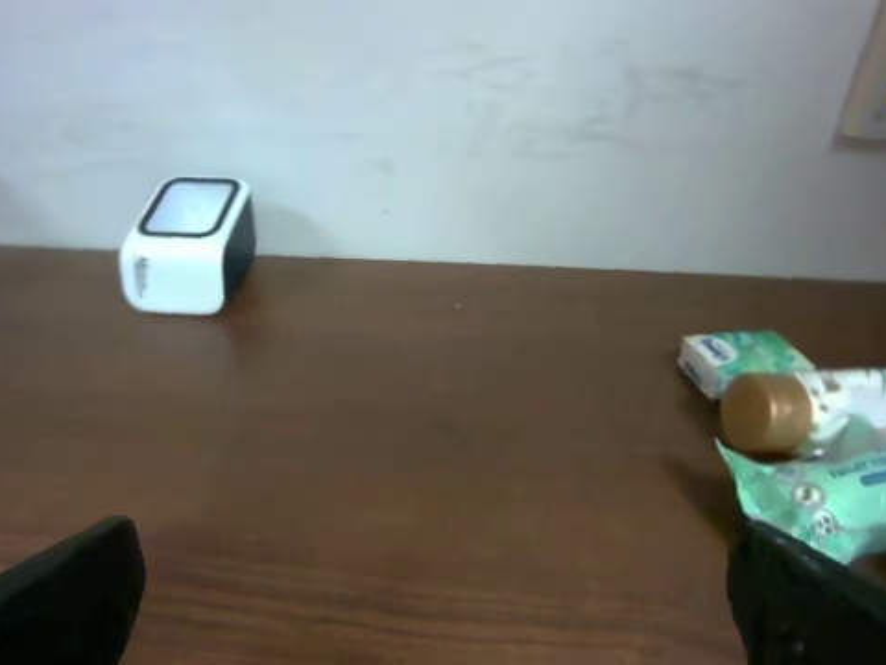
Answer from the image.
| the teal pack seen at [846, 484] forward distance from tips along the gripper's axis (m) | 0.16 |
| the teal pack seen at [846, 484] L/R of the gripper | right |
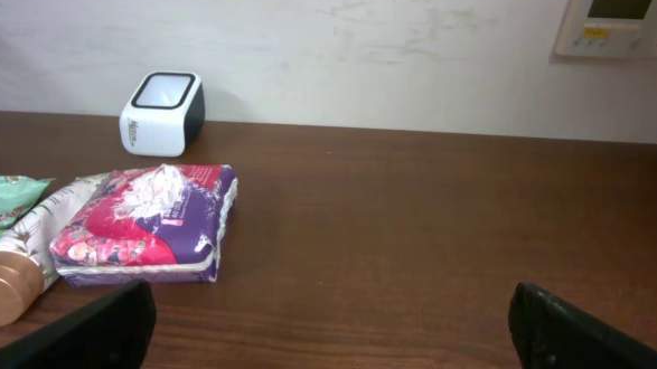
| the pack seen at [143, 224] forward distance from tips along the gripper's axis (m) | 0.17 |
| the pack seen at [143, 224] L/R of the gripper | left |
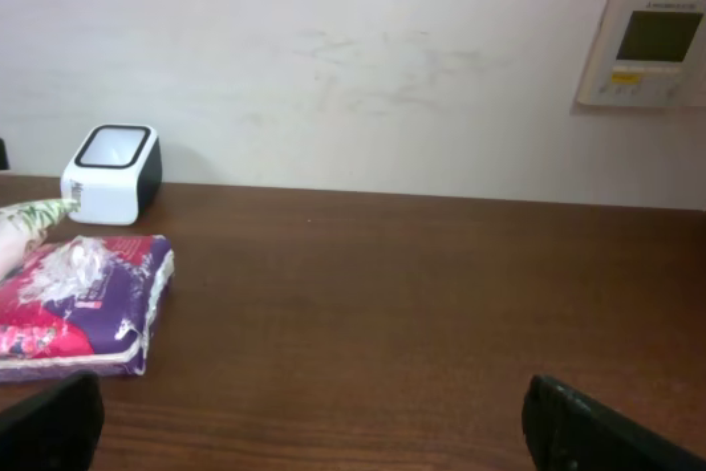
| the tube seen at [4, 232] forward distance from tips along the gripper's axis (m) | 0.23 |
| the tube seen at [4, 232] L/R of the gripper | left |
